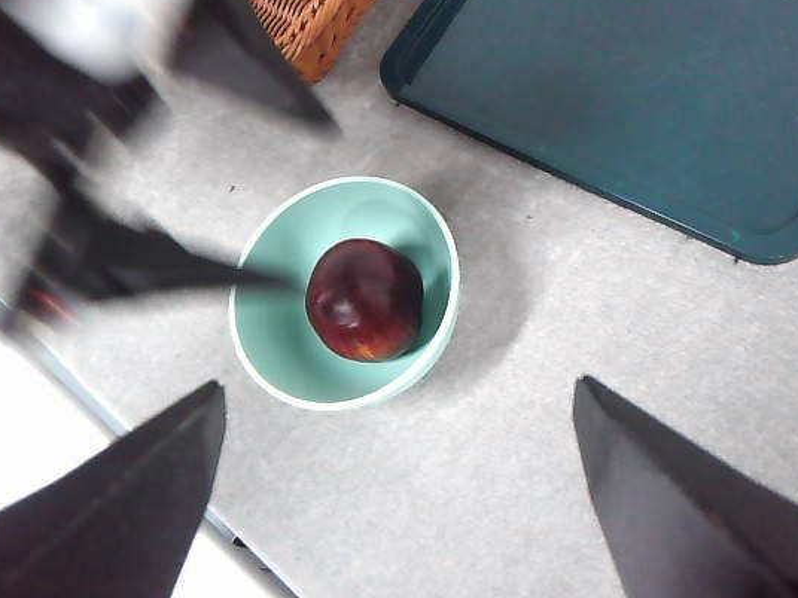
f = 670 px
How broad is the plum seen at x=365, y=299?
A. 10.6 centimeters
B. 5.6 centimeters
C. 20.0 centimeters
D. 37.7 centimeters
B
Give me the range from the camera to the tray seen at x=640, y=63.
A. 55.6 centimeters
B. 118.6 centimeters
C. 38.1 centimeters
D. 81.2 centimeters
C
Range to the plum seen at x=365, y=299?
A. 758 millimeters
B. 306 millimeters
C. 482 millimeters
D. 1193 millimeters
B
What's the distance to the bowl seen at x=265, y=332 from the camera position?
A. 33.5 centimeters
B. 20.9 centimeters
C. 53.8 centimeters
A
